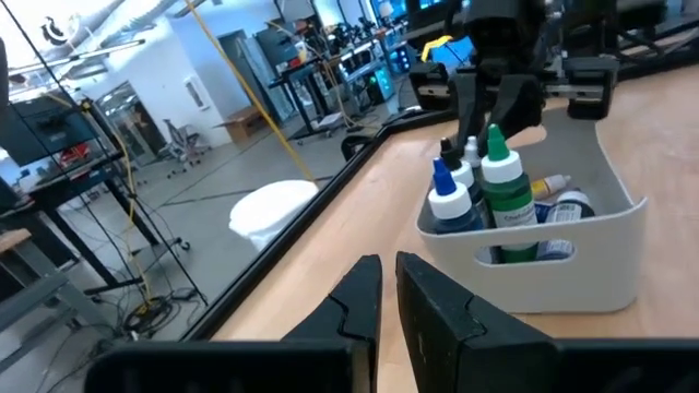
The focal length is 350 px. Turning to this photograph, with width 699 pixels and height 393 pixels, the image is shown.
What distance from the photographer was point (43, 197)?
2.21 meters

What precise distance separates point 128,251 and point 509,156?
12.035 ft

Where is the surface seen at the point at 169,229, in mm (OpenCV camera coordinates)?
(-2006, 324, 3874)

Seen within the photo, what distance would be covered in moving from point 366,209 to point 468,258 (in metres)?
0.28

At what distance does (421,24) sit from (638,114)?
0.88 meters

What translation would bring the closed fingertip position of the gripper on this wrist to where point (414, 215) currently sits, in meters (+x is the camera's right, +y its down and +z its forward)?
(0.067, 0.000, 0.329)

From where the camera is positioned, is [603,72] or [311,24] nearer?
[603,72]

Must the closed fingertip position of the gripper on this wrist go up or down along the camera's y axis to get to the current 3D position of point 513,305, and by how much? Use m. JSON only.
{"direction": "down", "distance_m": 0.054}

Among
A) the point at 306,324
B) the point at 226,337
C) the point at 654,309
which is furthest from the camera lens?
the point at 226,337

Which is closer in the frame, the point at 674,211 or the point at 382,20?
the point at 674,211

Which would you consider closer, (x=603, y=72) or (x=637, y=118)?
(x=603, y=72)

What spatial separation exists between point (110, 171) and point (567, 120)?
2.79 meters

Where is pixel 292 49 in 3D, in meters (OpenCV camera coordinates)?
(-0.800, -2.007, 4.697)

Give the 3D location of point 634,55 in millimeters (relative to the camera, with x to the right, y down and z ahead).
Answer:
(443, -228, 550)

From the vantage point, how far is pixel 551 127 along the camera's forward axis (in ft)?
1.14

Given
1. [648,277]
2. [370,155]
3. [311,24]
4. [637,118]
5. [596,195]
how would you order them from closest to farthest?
[648,277], [596,195], [637,118], [370,155], [311,24]

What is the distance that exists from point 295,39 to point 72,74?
3.00 m

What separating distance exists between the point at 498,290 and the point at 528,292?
1.8 centimetres

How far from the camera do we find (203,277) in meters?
2.51

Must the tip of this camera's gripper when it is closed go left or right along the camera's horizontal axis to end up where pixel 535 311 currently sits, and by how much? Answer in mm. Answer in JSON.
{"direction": "right", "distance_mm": 116}

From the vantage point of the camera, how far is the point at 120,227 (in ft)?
12.19

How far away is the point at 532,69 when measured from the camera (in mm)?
318

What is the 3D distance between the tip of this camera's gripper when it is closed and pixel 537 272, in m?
0.15

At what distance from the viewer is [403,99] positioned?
3543mm

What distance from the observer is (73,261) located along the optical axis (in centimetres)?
274.8

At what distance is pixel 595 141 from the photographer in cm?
32.7

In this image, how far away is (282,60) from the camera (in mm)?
4765
